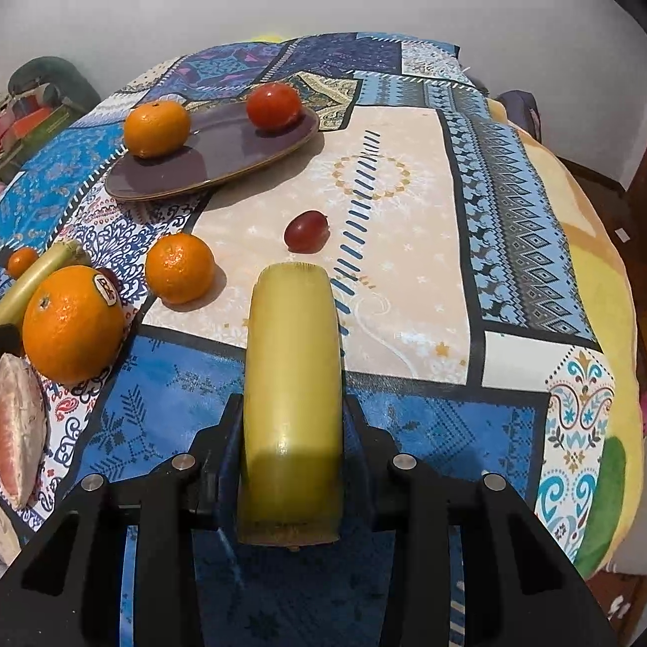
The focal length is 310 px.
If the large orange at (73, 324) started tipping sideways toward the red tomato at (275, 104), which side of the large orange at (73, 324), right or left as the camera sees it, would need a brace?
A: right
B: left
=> A
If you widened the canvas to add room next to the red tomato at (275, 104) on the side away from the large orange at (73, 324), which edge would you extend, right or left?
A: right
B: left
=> A
